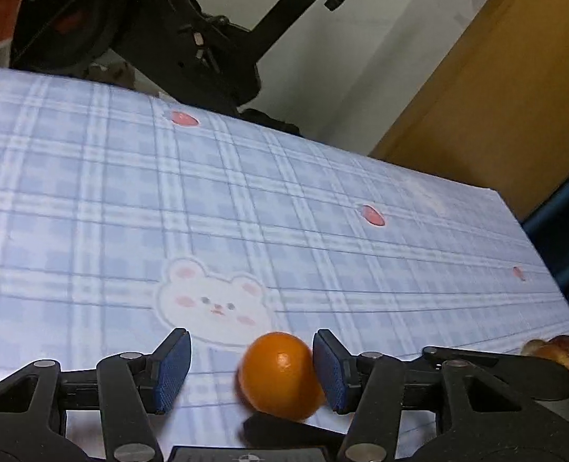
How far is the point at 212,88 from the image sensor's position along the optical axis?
36.12 inches

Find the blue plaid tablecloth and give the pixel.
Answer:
[47,205]

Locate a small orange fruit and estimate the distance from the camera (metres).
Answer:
(280, 375), 0.153 metres

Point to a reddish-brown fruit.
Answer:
[560, 352]

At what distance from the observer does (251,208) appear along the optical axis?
0.262 m

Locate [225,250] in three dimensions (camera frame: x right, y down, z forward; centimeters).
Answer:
(-3.4, 1.1, 22.5)

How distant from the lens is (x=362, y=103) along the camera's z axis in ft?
3.577

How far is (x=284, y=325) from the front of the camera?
8.29 inches

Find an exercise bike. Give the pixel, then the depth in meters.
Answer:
(163, 11), 0.762 meters

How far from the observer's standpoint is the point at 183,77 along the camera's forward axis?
907 millimetres

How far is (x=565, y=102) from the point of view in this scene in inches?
20.07

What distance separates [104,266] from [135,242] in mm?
24

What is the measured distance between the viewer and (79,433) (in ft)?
0.400

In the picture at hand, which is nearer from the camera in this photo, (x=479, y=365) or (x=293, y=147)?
(x=479, y=365)

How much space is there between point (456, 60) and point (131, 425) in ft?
2.065

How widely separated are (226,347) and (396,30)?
1136mm

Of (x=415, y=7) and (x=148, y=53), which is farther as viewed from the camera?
(x=415, y=7)

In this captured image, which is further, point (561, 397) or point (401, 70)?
point (401, 70)

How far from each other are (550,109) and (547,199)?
7.57 inches

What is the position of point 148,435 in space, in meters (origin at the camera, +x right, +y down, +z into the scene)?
(-0.025, 0.039, 0.065)

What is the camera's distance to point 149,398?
9.1 cm

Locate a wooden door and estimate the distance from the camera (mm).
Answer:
[520,74], 501 mm
